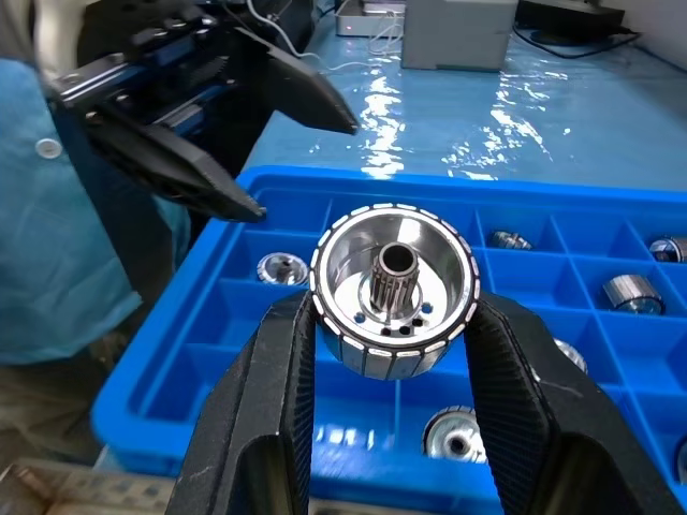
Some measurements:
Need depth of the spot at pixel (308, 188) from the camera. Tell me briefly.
32.3 centimeters.

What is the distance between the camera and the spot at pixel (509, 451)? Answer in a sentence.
The depth is 6.9 centimeters.

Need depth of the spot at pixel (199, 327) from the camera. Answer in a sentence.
The depth is 22.6 centimeters.

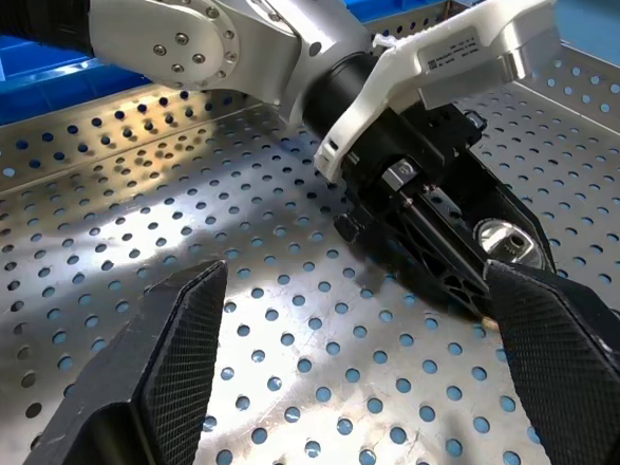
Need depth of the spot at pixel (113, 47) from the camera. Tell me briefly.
17.0 centimeters.

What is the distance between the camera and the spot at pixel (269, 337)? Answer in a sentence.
The depth is 19.0 centimeters.

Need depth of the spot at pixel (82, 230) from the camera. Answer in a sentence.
The depth is 23.4 centimeters.

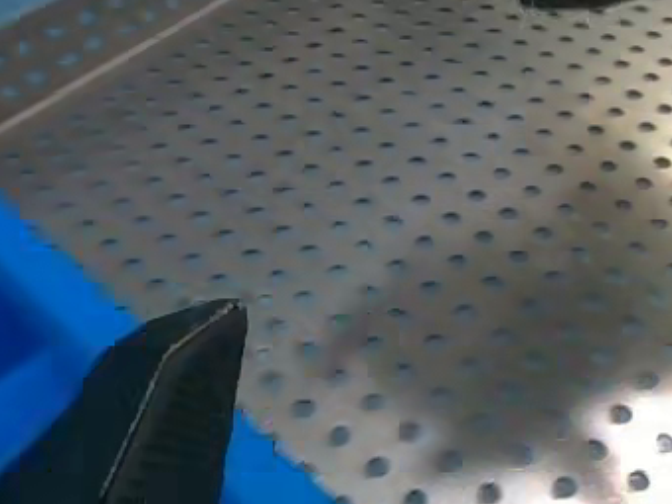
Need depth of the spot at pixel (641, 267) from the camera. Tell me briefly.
25.5 centimeters.

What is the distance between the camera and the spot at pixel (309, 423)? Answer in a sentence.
The depth is 23.2 centimeters.

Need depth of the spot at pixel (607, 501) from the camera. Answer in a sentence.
The depth is 20.8 centimeters.

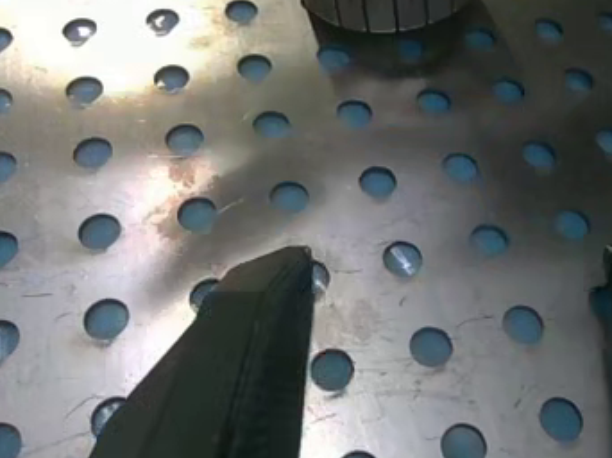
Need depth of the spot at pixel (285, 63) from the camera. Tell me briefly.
14.7 centimeters.

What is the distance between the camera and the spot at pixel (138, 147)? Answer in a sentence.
The depth is 13.7 centimeters.

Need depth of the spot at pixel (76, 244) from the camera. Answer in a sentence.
The depth is 12.7 centimeters.

